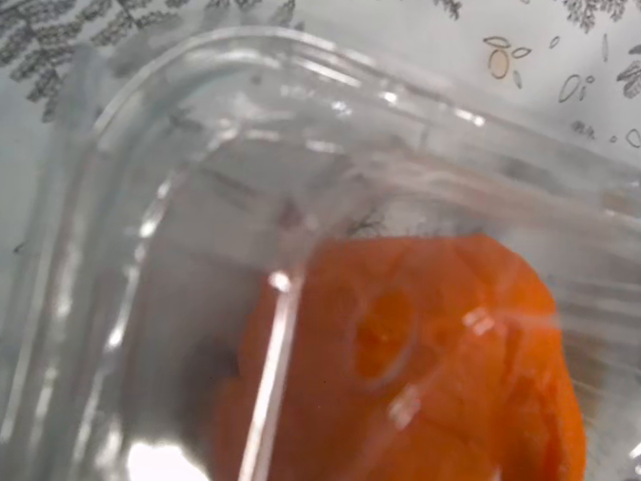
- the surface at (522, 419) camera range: 99 mm
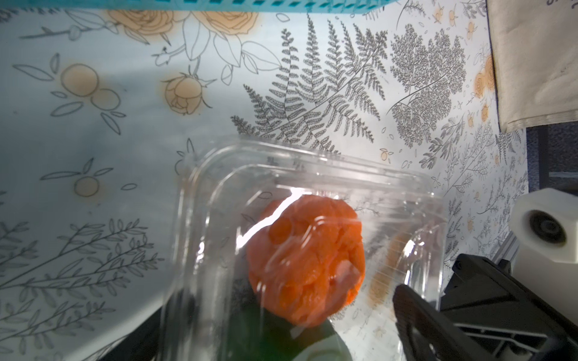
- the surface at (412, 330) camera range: 79 mm
